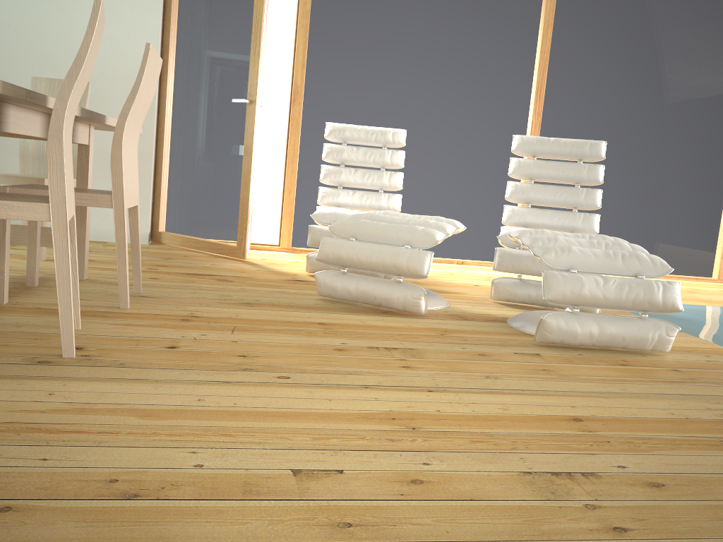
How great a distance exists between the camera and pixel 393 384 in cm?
182

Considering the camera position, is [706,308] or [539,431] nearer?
[539,431]

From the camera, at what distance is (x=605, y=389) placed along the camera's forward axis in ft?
6.46

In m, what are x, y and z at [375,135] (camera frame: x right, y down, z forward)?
(0.10, -0.81, 4.32)

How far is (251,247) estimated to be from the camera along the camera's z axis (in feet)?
15.3

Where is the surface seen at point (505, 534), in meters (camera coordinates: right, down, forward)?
(0.25, 0.48, 1.07)

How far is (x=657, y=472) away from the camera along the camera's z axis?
1386 mm

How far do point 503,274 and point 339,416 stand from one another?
3274mm

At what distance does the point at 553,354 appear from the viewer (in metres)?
2.36

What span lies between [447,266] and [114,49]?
2.80m

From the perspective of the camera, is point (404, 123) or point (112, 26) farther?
point (404, 123)

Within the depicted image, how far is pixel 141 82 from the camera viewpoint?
7.70 ft

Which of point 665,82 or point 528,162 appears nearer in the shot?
point 528,162

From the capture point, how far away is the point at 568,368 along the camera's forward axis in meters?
2.18

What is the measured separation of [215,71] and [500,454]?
3.39m

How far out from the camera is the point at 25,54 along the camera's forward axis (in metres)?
4.11

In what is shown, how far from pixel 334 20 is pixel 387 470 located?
3.95 m

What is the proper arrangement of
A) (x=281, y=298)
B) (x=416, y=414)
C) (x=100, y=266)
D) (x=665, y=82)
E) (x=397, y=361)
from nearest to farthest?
(x=416, y=414), (x=397, y=361), (x=281, y=298), (x=100, y=266), (x=665, y=82)

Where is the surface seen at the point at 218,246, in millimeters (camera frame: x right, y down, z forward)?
(-942, -37, 4124)

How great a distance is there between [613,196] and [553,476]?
4.29m

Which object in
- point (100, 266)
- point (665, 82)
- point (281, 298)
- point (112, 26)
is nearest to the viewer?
point (281, 298)

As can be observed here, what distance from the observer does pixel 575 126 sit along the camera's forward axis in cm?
502

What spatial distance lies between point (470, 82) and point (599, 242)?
8.10ft
